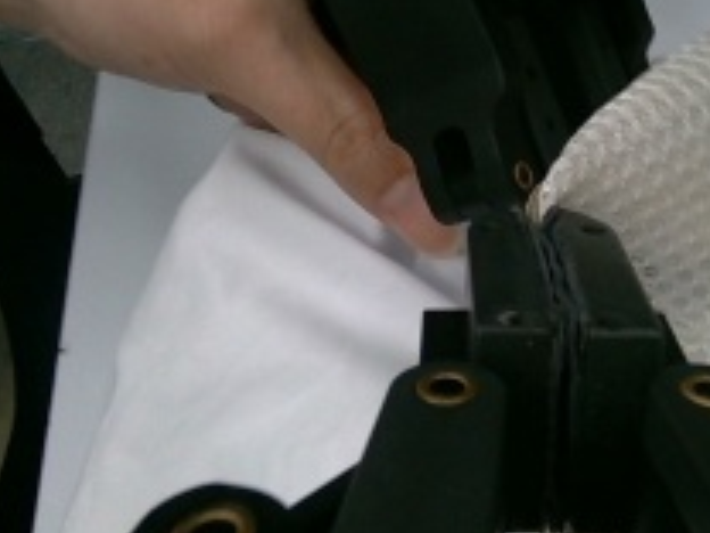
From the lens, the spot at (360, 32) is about 144 millimetres away.
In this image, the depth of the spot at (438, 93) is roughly 142 millimetres.
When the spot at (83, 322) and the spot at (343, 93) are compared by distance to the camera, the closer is the spot at (343, 93).
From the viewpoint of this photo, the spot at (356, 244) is 273 millimetres away.
